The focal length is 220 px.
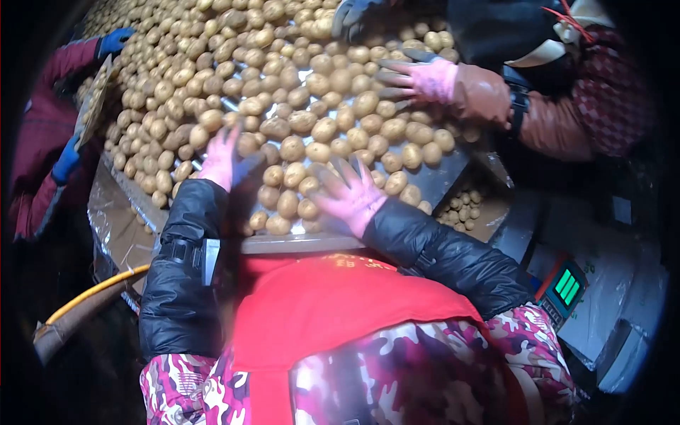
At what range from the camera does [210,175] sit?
1.035ft

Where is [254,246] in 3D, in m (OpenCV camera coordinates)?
(-0.182, 0.060, 0.414)

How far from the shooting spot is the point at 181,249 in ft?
0.787

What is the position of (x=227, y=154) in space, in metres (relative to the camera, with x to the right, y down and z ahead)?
(-0.209, -0.112, 0.338)

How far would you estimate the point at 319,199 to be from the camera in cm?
39.4

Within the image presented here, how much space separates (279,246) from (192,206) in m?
0.197

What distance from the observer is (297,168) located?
0.404m

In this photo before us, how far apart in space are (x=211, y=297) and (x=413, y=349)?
27.0 cm

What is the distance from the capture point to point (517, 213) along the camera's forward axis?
80.7 cm

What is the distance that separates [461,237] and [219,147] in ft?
1.466

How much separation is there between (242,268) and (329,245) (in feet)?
0.712

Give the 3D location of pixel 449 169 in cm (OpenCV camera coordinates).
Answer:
(24.8, -11.3, 46.6)

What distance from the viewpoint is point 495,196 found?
2.370ft

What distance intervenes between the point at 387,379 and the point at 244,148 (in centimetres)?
39.0

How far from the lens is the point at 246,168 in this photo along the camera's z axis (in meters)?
0.348

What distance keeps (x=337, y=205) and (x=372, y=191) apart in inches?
2.60

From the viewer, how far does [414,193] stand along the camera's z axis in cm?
44.2

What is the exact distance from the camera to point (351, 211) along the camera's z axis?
0.368 meters
